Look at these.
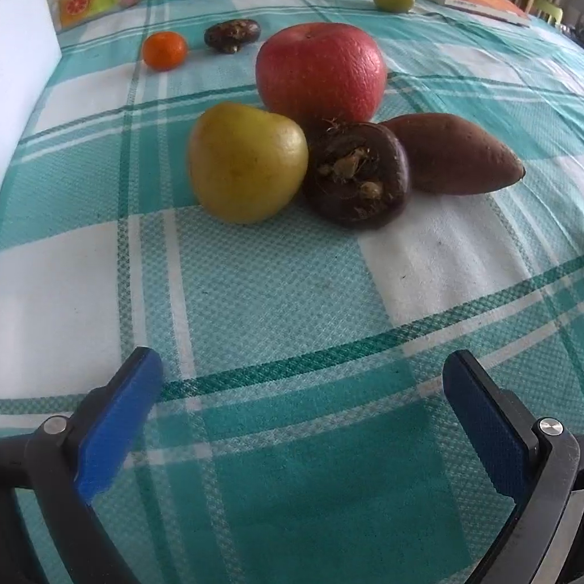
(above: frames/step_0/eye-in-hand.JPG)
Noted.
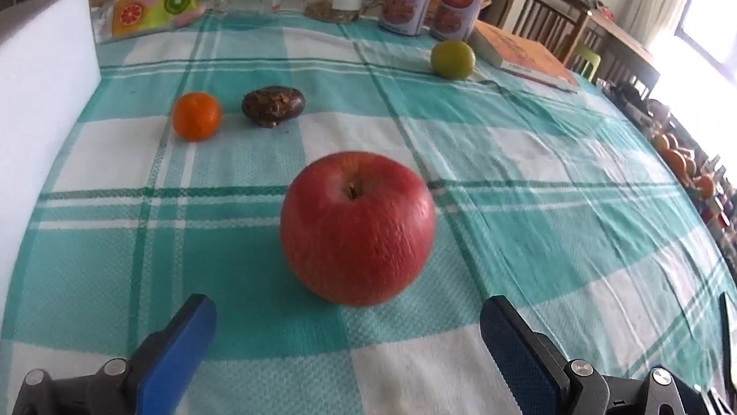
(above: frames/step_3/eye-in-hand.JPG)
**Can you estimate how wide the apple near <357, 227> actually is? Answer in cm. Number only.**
6.2

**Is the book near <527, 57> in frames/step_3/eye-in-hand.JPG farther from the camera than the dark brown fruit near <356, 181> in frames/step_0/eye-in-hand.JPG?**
Yes.

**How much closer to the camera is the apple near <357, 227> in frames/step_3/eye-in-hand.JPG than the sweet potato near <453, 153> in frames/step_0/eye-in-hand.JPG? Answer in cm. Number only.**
2.4

